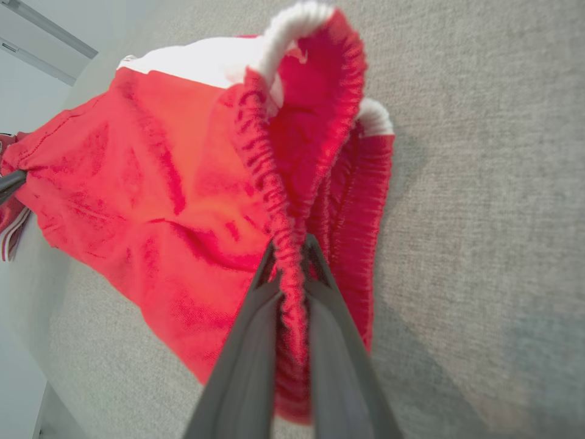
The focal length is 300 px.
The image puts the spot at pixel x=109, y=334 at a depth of 19.4cm.
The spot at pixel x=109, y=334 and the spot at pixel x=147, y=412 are 6.2cm apart.
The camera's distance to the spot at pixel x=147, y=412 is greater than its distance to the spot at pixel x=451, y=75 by 5.7cm.
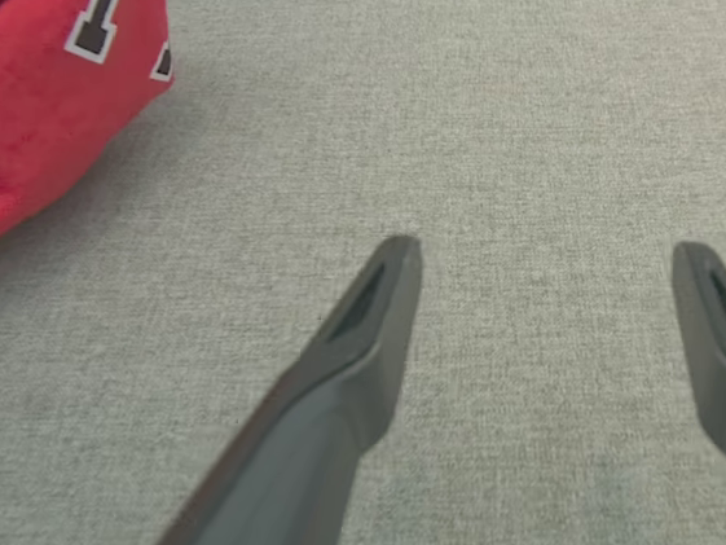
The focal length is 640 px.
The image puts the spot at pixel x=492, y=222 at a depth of 18.2cm.
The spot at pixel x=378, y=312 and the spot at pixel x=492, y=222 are 9.8cm apart.
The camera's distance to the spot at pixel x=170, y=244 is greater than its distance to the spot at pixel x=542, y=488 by 5.5cm.
